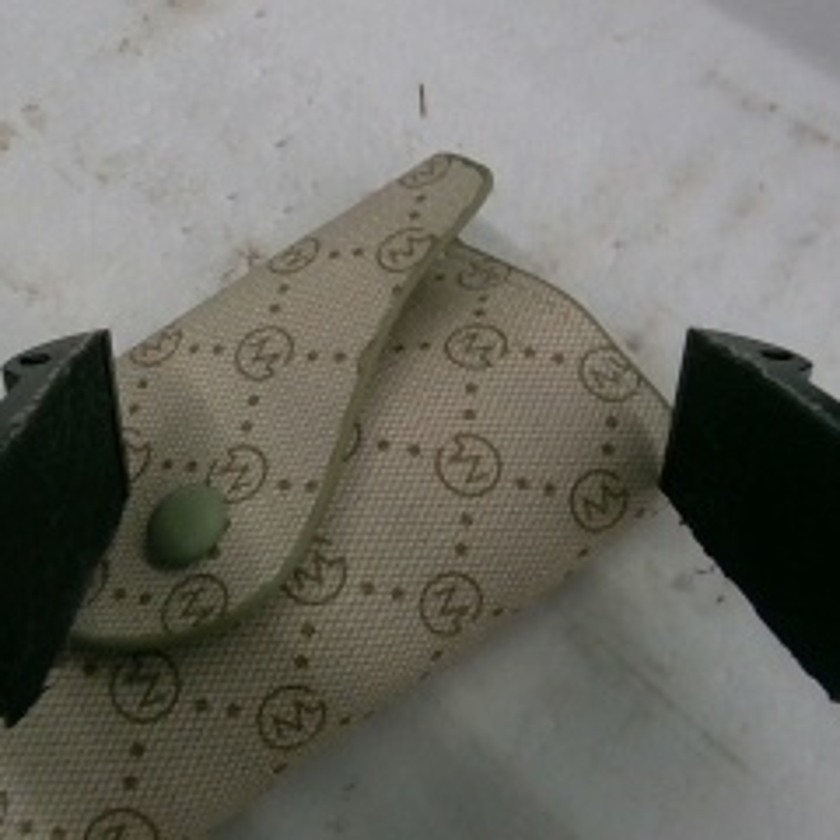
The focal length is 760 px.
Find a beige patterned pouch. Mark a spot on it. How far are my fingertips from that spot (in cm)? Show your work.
Where the fingertips would meet: pixel (395, 463), depth ≈ 11.2 cm
Beige patterned pouch: pixel (411, 411), depth ≈ 9.9 cm
Forward = object depth - fingertip depth = 9.9 - 11.2 = -1.3 cm
Right of the fingertips ≈ 0.1 cm
Down from the fingertips ≈ -0.8 cm
Distance = √(forward² + right² + down²) = √((-1.3)² + 0.1² + (-0.8)²) = 1.5 cm
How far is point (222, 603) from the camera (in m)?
0.09
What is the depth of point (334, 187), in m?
0.14
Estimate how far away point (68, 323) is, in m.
0.14
